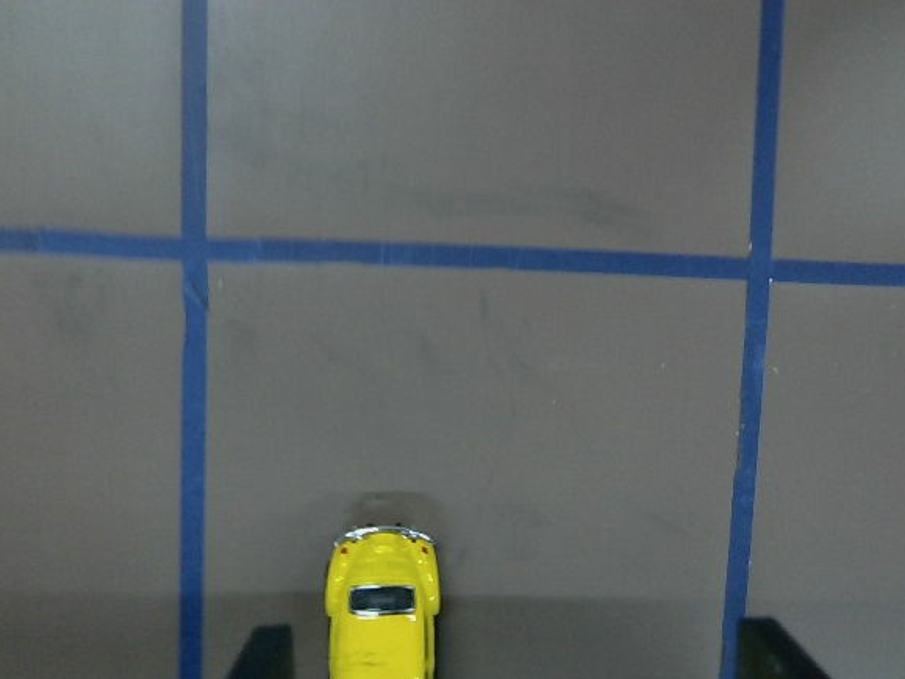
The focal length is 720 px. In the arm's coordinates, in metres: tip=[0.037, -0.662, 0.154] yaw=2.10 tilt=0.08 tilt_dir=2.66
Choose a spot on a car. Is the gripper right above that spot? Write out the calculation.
Car: pixel (382, 582)
Going straight down, the gripper lands at: (462, 494)
Offset right in the image ≈ -0.034 m
Offset up in the image ≈ -0.026 m
Image right, in the arm's axes = (cos(yaw), sin(yaw)) = (cos(2.10), sin(2.10)) = (-0.505, 0.863)
Image up, in the arm's axes = (-sin(yaw), cos(yaw)) = (-0.863, -0.505)
Move = offset right * image right + offset up * image up = -0.034 * (-0.505, 0.863) + (-0.026) * (-0.863, -0.505) = (0.040, -0.016) m
Goal = tip + move = (0.037, -0.662) + (0.040, -0.016) = (0.077, -0.678) m
Length of the move = sqrt(0.040^2 + (-0.016)^2) = 0.043 m
Lined up (within 0.02 m)? 0.043 >= 0.02, so no
